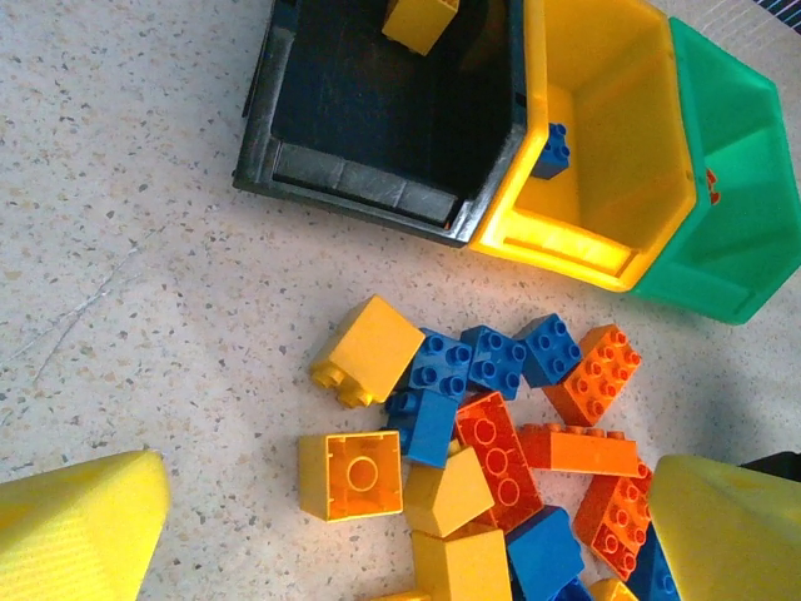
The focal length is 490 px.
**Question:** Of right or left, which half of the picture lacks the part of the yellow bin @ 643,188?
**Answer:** Left

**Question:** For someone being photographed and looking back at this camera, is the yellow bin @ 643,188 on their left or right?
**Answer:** Left

